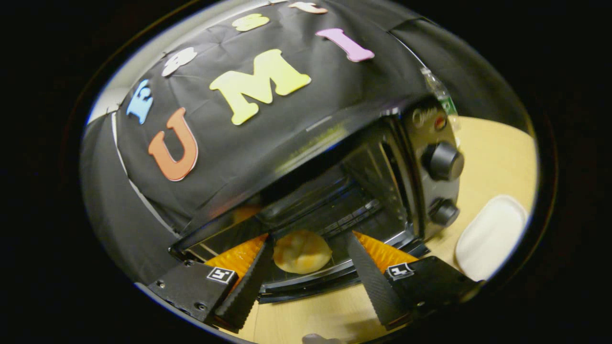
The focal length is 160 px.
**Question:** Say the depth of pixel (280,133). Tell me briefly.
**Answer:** The camera sees pixel (280,133) at a depth of 51.8 centimetres.

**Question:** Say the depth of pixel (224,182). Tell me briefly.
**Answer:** The camera sees pixel (224,182) at a depth of 54.5 centimetres.

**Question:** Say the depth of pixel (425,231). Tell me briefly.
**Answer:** The camera sees pixel (425,231) at a depth of 13.4 centimetres.

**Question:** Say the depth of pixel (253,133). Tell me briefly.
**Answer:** The camera sees pixel (253,133) at a depth of 51.1 centimetres.

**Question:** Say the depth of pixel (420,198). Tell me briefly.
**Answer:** The camera sees pixel (420,198) at a depth of 11.3 centimetres.

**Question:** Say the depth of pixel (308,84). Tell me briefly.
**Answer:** The camera sees pixel (308,84) at a depth of 47.9 centimetres.

